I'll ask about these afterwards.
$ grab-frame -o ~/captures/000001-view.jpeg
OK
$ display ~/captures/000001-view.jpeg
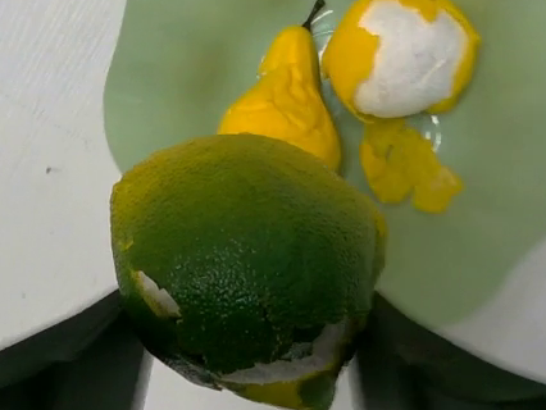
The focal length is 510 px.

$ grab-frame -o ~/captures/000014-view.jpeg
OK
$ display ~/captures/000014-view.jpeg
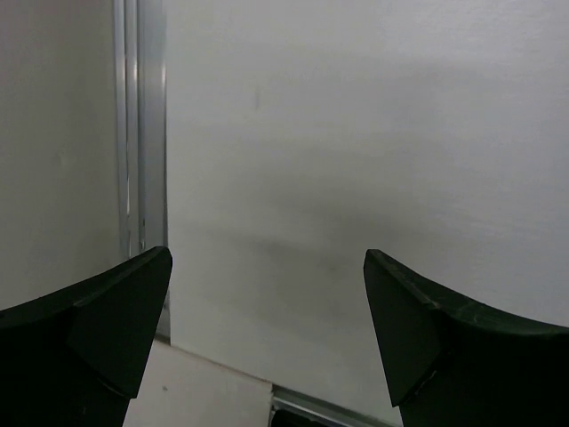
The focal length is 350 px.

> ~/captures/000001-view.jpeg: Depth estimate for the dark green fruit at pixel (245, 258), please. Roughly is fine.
4 in
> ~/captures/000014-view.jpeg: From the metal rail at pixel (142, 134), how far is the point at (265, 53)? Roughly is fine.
5 in
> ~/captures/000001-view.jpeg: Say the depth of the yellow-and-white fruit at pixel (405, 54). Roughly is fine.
9 in
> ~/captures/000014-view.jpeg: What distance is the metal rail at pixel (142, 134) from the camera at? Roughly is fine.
12 in
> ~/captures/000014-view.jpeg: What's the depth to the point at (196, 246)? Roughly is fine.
12 in
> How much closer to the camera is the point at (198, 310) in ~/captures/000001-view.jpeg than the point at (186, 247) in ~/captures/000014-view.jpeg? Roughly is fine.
9 in
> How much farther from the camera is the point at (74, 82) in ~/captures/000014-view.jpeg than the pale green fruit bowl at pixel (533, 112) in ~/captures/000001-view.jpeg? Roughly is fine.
3 in
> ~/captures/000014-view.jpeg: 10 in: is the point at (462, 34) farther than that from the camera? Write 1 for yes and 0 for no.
0
